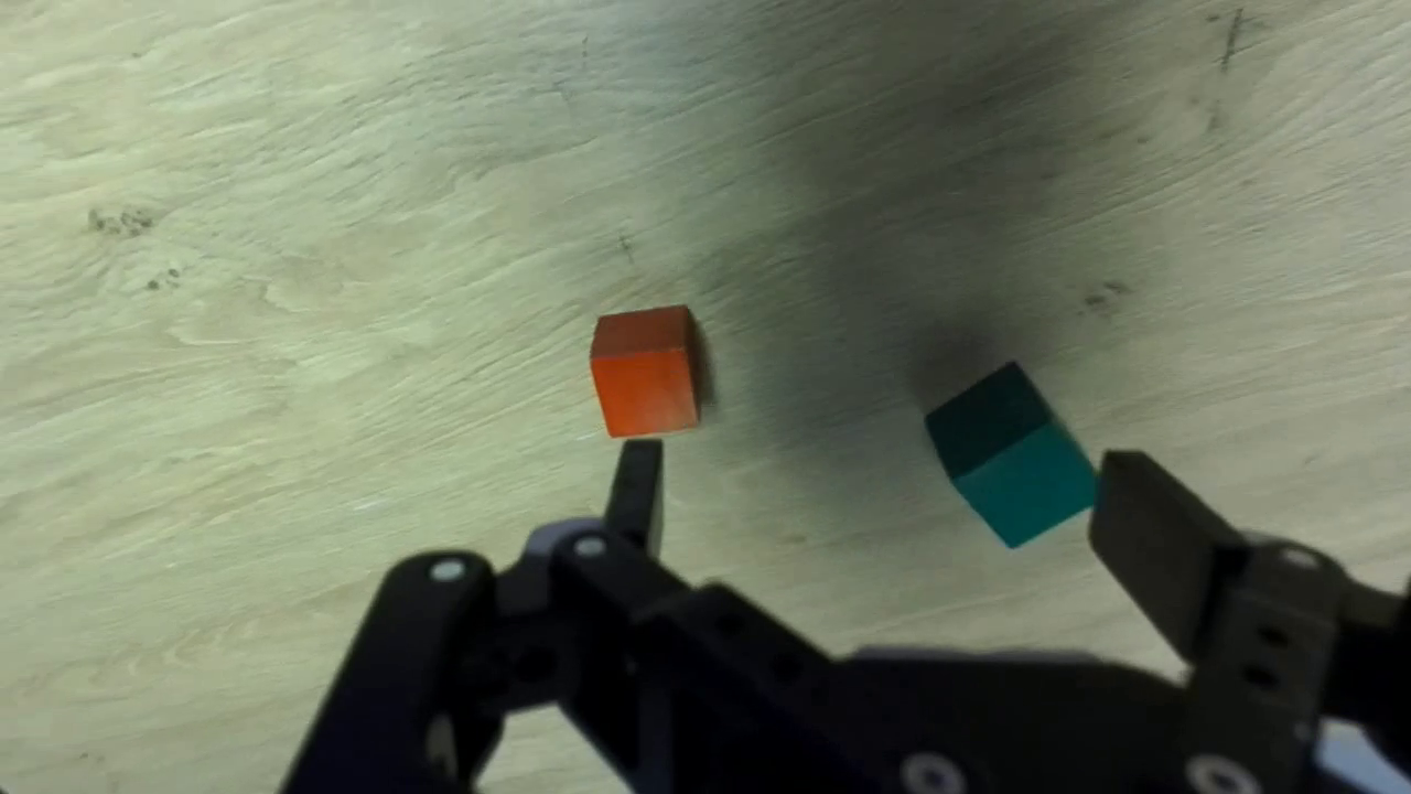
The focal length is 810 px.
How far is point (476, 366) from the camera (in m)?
0.355
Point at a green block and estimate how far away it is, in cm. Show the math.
Pixel: (1016, 464)
Edges: (969, 389), (1055, 525)
Apparent size = sqrt((1055 - 969)**2 + (525 - 389)**2) = 161 px
True size ~ 6.7 cm
Distance from the camera = focal length * true size / apparent size = 810 * 6.7 / 161 = 33.7 cm
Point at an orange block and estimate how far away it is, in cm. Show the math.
Pixel: (644, 340)
Edges: (593, 377), (693, 367)
Apparent size = sqrt((693 - 593)**2 + (377 - 367)**2) = 100 px
True size ~ 4.0 cm
Distance from the camera = focal length * true size / apparent size = 810 * 4.0 / 100 = 32.4 cm
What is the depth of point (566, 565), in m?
0.115
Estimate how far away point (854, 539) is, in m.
0.412
